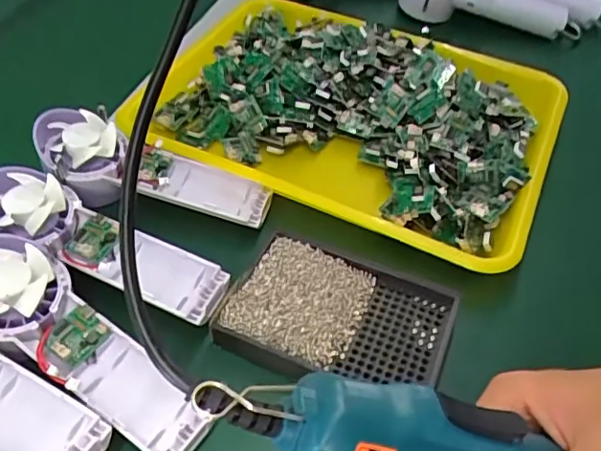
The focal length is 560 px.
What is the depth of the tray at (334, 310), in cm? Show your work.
Endpoints: (227, 292), (441, 366)
Actual size ≈ 14.3 cm
Size in the image = √((441 - 227)² + (366 - 292)²) = 226 px
Depth = focal length × actual size / size in the image = 560 × 14.3 / 226 = 35.4 cm
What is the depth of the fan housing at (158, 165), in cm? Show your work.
Endpoints: (31, 131), (258, 228)
Actual size ≈ 18.8 cm
Size in the image = √((258 - 31)² + (228 - 131)²) = 247 px
Depth = focal length × actual size / size in the image = 560 × 18.8 / 247 = 42.6 cm
